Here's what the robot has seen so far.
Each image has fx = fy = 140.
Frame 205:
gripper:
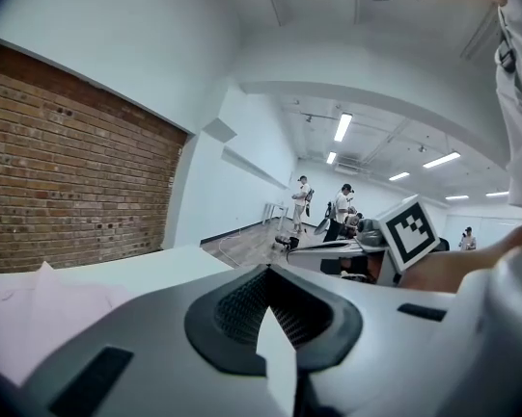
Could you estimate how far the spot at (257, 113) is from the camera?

The camera is 2.20 meters from the spot at (257, 113).

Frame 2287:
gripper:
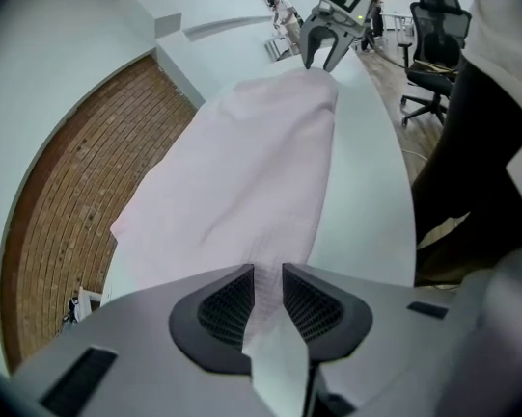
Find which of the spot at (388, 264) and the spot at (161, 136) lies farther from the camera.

The spot at (161, 136) is more distant.

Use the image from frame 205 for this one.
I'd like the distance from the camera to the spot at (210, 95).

The depth is 1.23 meters.

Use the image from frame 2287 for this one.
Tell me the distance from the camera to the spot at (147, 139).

Roughly 1.05 meters from the viewpoint.

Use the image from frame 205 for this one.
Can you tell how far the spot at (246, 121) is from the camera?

Around 2.02 meters.

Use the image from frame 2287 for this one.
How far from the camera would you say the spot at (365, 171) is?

That's 0.12 meters.

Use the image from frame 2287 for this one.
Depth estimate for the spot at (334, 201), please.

The depth is 0.12 meters.

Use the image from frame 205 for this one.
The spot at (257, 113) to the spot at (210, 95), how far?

Roughly 1.18 meters in a straight line.

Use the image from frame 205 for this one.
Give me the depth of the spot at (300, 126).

Somewhere near 3.72 meters.

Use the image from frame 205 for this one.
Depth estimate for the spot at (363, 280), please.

It's about 0.15 meters away.

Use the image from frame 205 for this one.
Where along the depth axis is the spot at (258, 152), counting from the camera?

2.72 meters or so.

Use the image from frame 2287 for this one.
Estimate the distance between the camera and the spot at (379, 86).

It's roughly 1.07 meters from the lens.

